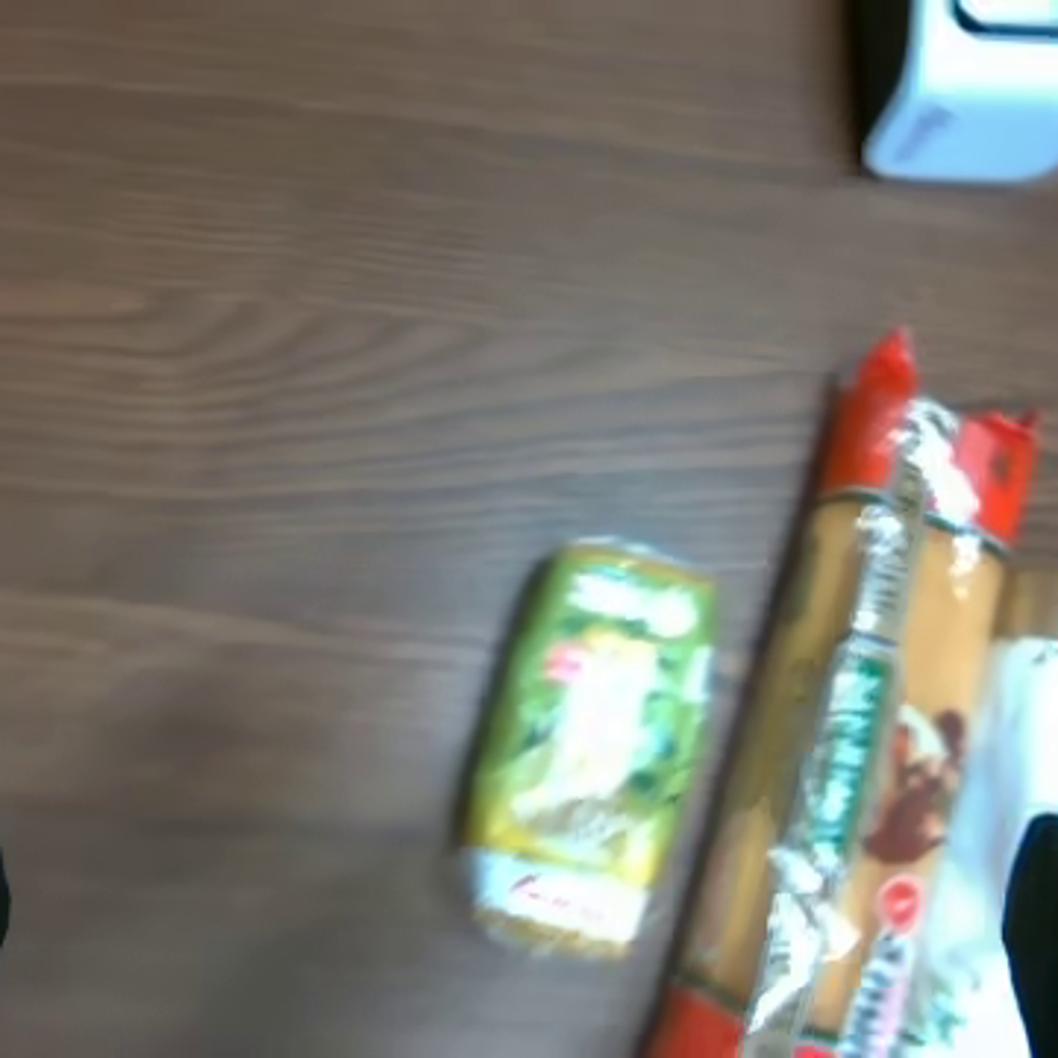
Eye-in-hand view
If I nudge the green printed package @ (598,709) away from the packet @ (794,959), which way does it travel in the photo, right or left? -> Left.
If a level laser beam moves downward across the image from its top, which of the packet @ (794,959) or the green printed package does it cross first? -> The green printed package.
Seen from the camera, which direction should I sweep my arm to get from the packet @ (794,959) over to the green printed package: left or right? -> Left.
